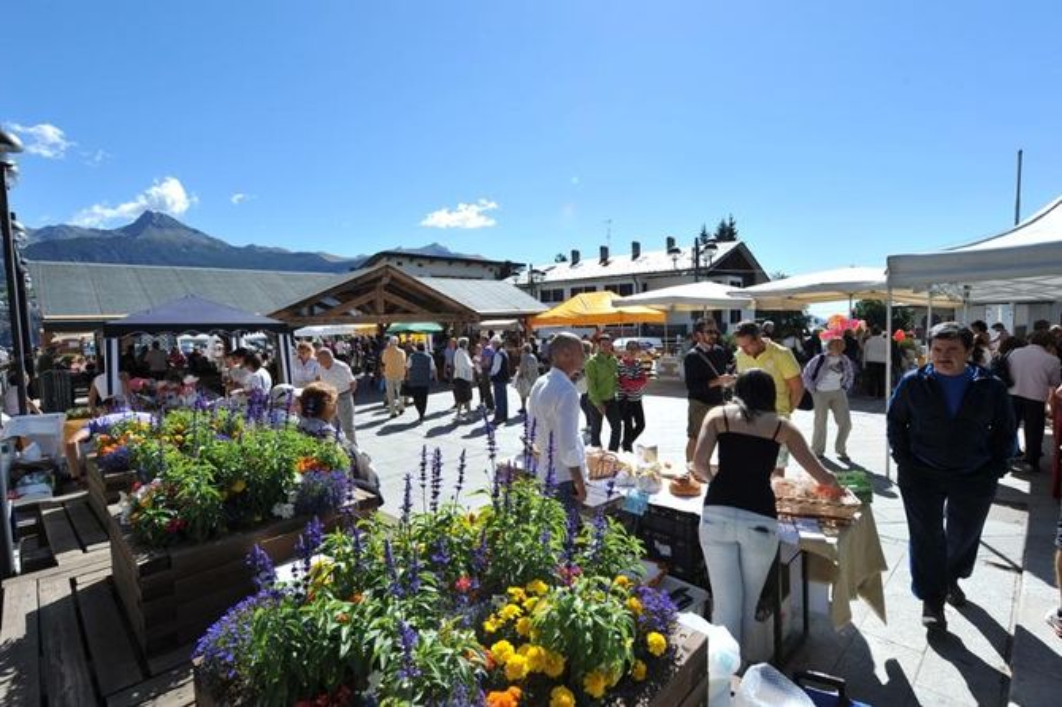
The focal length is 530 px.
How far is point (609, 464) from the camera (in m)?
3.947
